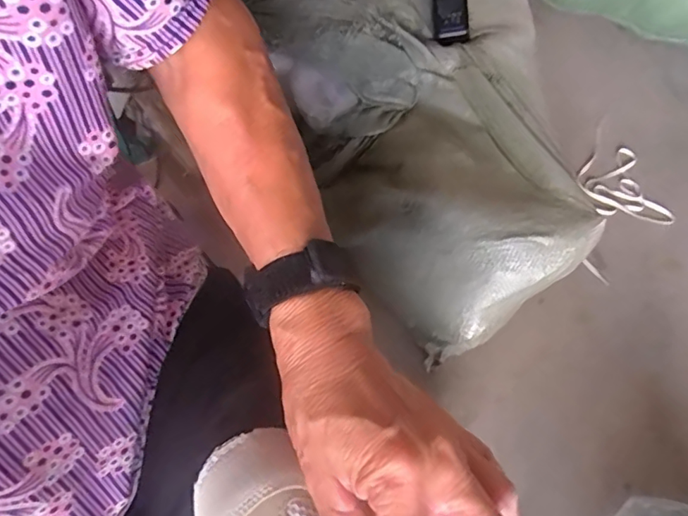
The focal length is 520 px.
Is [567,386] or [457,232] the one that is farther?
[567,386]

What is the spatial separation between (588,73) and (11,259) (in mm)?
1126

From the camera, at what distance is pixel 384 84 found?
0.784 metres

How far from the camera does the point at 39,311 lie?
0.771 feet

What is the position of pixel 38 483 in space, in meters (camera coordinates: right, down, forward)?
(-0.132, 0.098, 0.232)

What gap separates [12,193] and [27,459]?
11.3 cm

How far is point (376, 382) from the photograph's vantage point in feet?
0.802

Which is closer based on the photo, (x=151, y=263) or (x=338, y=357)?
(x=338, y=357)

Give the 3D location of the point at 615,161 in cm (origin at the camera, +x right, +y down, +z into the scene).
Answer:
(51.7, -18.4, 98.6)

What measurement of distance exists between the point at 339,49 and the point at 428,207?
0.815 feet

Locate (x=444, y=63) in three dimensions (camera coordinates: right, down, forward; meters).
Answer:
(0.154, -0.297, 0.791)

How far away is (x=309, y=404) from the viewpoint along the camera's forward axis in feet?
0.778

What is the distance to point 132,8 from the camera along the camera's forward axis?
0.230m

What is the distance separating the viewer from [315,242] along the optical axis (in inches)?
10.14

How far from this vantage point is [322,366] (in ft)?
0.801

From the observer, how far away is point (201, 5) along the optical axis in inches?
9.94

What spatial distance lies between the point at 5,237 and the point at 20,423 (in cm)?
7.8

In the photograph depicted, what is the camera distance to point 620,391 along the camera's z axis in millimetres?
766

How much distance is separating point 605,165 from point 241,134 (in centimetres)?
90.8

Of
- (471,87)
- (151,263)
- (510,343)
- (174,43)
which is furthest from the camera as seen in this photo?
(510,343)

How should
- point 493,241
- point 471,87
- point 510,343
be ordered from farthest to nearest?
point 510,343 → point 471,87 → point 493,241
